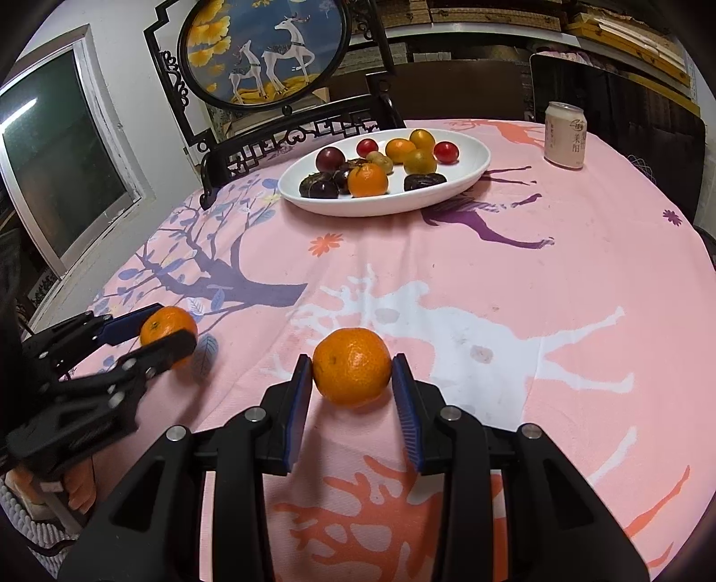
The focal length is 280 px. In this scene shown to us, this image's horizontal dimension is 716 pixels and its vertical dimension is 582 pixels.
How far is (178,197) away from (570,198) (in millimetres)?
1520

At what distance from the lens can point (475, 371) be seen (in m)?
0.135

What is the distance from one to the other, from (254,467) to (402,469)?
0.264 feet

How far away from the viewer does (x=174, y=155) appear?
105.2cm

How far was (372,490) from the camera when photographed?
10.5 cm

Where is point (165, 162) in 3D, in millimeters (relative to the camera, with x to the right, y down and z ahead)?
(-940, -644, 1021)

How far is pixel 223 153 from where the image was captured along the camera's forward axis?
1.447 feet

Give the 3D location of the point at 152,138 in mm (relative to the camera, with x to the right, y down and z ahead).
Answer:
(-977, -745, 910)

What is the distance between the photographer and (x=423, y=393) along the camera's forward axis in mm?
91

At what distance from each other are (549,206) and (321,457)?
0.944 feet

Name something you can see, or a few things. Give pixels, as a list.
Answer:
- white plate (470,173)

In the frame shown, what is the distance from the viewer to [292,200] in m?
0.257

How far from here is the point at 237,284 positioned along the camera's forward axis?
0.239 meters

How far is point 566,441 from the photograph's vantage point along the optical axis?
0.091 metres

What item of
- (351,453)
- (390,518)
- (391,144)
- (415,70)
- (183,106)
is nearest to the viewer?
(390,518)

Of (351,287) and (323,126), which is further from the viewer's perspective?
(323,126)

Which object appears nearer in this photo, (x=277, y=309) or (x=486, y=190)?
(x=277, y=309)

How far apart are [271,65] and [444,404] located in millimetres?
526
